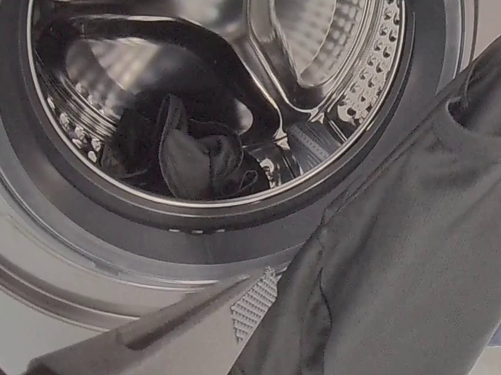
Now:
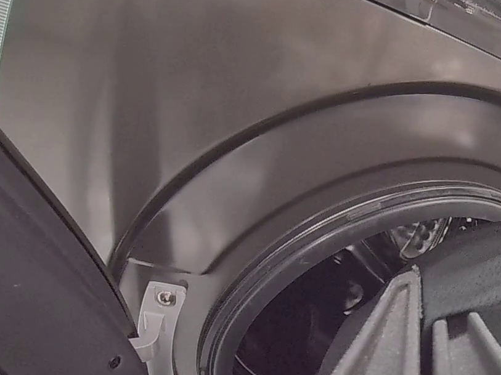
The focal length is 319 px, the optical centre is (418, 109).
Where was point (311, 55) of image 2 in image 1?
out of view
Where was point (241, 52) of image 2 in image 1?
out of view
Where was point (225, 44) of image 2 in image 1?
out of view
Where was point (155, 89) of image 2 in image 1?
out of view
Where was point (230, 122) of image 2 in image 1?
out of view
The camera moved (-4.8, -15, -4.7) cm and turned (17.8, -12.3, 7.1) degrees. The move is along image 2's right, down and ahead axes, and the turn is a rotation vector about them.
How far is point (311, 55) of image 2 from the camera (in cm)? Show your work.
Same point in image 1: out of view, so can't triangulate
Depth ≈ 14.9 cm
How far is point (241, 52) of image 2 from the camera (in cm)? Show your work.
Same point in image 1: out of view, so can't triangulate
Depth ≈ 13.4 cm
